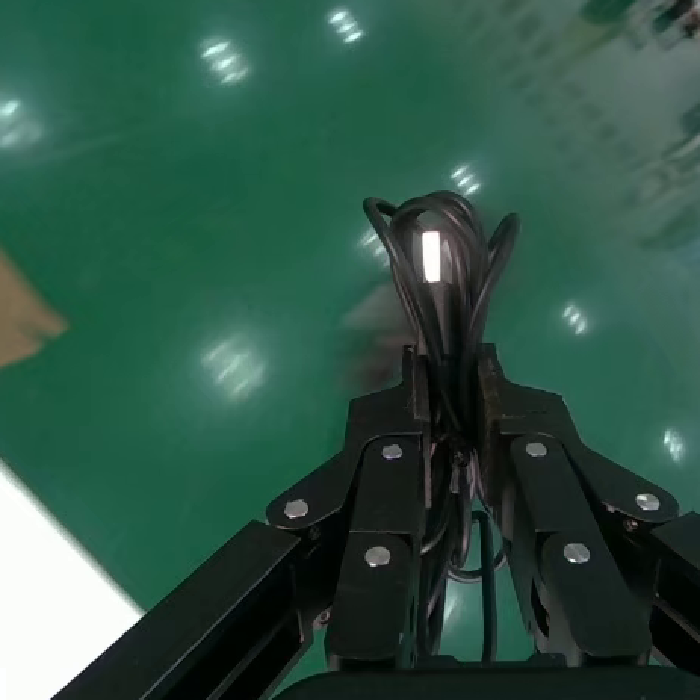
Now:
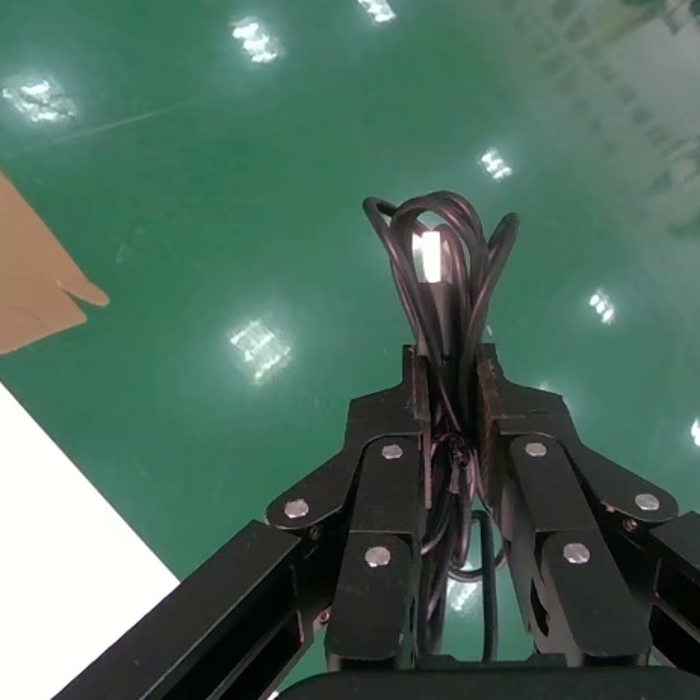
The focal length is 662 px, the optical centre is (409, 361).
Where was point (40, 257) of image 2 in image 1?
[3, 284]
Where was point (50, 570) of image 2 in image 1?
[16, 603]
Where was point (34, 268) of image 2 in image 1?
out of view
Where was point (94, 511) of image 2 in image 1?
[61, 541]
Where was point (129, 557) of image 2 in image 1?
[97, 586]
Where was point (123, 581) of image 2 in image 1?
[91, 611]
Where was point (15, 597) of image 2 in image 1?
out of view
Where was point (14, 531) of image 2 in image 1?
out of view
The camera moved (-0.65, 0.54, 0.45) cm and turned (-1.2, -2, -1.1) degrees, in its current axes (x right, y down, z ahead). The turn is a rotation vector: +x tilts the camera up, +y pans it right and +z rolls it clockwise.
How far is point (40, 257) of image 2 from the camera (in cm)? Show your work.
Same point in image 1: (3, 284)
Lens distortion: small
Corrected for the turn = (3, 284) rotated by (1.2, 2, 1.1) degrees = (35, 264)
Disparity in y = 264 - 257 = 7 px, too small to triangulate
Depth by eye ≈ 53.3 cm
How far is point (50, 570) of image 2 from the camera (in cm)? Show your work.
Same point in image 1: (16, 603)
Lens distortion: small
Corrected for the turn = (16, 603) rotated by (1.2, 2, 1.1) degrees = (45, 576)
Disparity in y = 576 - 570 = 6 px, too small to triangulate
Depth by eye ≈ 43.1 cm
